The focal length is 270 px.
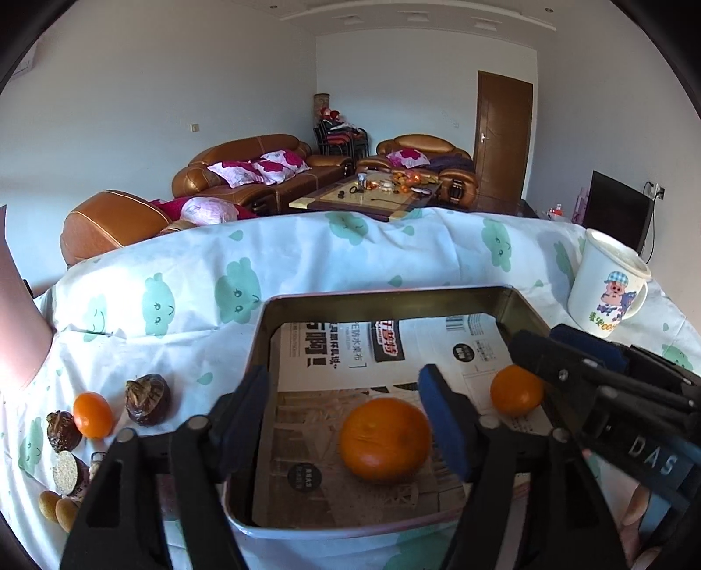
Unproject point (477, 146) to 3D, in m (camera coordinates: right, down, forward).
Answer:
(2.079, -2.373, 3.265)

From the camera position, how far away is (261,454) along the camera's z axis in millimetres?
133

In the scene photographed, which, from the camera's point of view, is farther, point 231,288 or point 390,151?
point 390,151

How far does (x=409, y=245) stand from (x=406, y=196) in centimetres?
162.4

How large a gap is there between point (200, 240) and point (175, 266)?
0.037 m

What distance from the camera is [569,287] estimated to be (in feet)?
0.832

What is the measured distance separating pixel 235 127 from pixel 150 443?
3.347 metres

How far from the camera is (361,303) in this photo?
195mm

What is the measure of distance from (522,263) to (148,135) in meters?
2.706

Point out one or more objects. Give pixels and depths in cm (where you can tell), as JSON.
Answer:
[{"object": "loose fruit", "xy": [93, 414]}, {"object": "tray", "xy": [393, 293], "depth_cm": 19.0}]

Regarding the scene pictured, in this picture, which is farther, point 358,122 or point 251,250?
point 358,122

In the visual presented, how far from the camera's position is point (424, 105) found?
3.165 metres

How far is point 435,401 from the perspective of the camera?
9.3 centimetres

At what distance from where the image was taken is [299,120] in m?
3.415

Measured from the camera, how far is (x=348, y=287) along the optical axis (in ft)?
0.809

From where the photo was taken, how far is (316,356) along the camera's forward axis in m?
0.195

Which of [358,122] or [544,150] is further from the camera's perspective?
[358,122]

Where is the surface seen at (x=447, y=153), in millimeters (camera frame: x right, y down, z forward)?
(1467, -2053, 3146)
